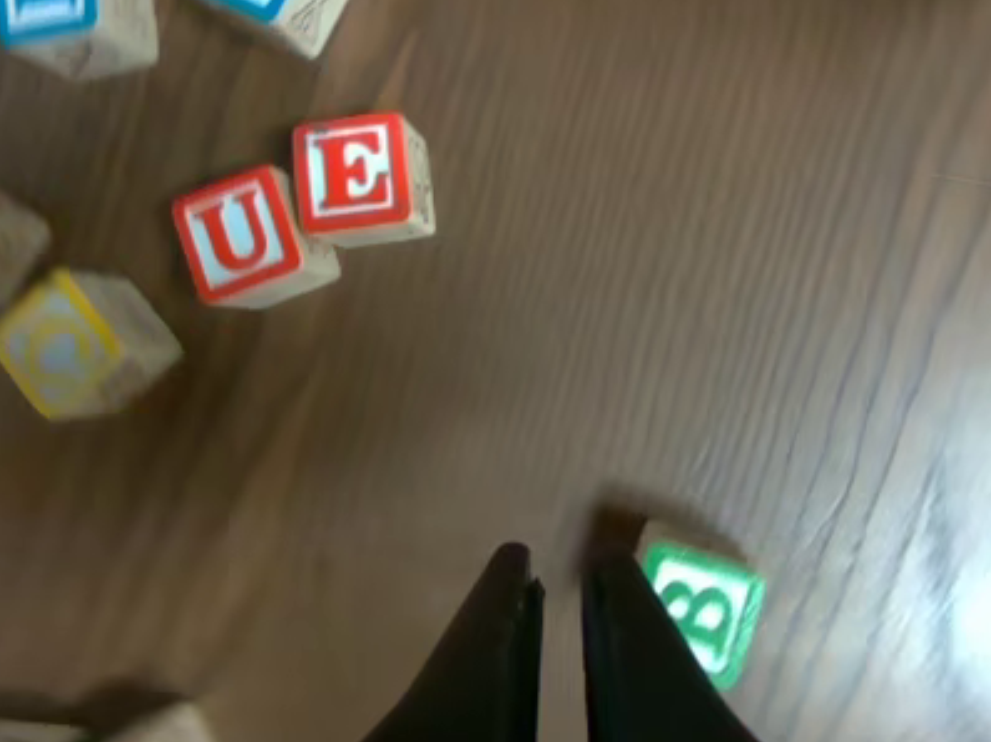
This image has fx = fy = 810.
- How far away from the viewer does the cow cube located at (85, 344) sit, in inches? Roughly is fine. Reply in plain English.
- The camera sees the cow cube located at (85, 344) at a depth of 9 in.
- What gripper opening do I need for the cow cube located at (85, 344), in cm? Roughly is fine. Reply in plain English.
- The cow cube located at (85, 344) measures 4 cm across.
